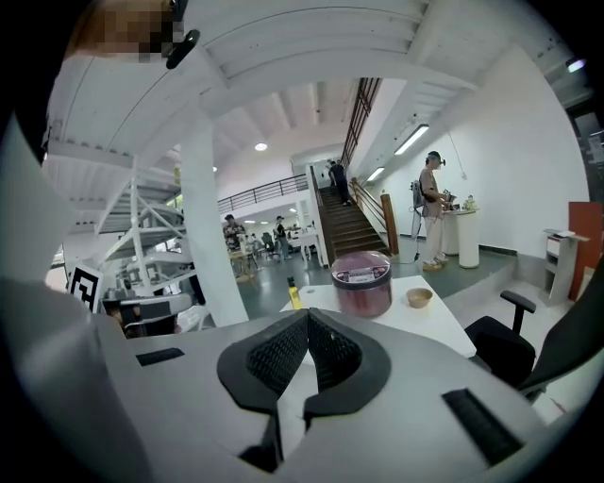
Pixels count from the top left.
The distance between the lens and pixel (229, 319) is 112 cm.
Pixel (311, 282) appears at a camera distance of 244 cm.
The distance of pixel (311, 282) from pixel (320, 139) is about 707 cm.
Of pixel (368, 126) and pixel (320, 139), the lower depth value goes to pixel (368, 126).
